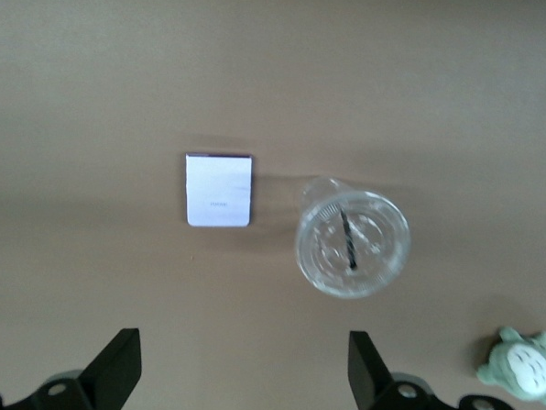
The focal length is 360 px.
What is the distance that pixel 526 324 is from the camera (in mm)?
521

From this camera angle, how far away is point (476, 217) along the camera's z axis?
46.3 cm

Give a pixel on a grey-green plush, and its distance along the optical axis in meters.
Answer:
(524, 367), 0.471 meters

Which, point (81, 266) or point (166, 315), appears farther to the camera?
point (166, 315)

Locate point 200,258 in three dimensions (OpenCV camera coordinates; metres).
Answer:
(-0.094, 0.069, 0.456)

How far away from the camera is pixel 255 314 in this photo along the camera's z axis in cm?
48.7

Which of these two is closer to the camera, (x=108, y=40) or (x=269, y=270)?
(x=108, y=40)

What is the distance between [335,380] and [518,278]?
0.302 m

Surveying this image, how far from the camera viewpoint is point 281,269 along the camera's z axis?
0.468 metres

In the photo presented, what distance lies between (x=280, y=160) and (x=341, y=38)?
0.149m

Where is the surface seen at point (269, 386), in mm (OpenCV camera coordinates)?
(-5, 274, 529)

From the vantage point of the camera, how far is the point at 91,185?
41.8 centimetres

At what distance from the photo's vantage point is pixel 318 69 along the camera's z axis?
1.295 feet

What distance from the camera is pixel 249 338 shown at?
0.499 m

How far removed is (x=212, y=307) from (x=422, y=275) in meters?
0.291

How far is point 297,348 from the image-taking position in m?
0.509

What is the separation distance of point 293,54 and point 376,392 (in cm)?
35.6

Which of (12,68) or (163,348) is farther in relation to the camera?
(163,348)
